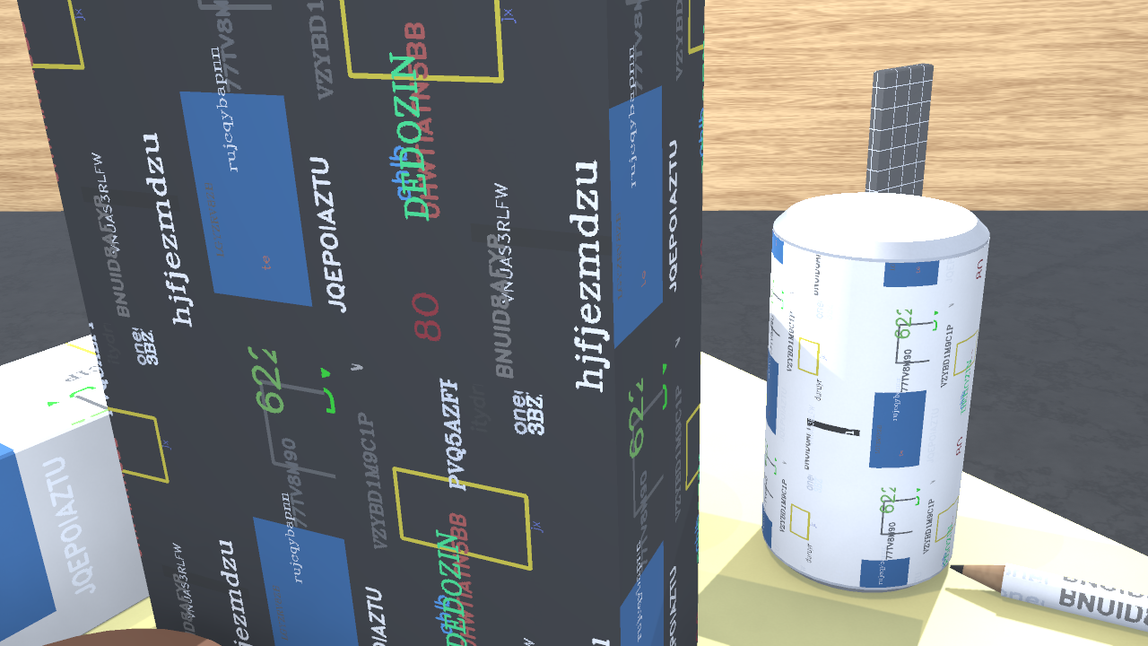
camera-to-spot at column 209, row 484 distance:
11.2 inches
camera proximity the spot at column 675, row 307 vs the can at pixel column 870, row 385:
The spot at column 675, row 307
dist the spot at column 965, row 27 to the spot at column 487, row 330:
135.7 inches
